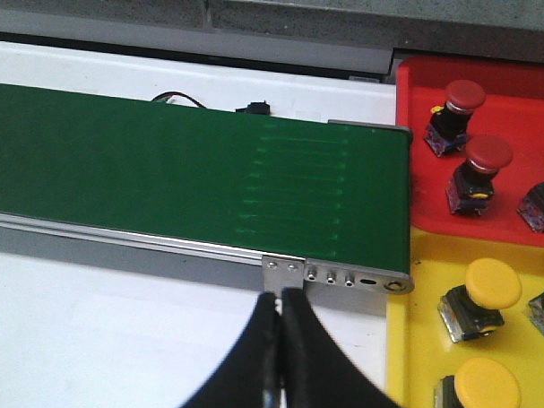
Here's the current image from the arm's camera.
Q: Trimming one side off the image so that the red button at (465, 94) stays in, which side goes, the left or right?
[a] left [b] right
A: [a] left
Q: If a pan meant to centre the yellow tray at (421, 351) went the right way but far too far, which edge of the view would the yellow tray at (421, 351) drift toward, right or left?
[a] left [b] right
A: [a] left
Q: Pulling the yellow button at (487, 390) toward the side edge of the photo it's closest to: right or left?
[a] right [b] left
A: [a] right
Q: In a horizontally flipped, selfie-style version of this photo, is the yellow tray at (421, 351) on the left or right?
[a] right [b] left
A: [b] left
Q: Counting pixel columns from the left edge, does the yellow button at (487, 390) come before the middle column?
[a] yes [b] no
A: [b] no
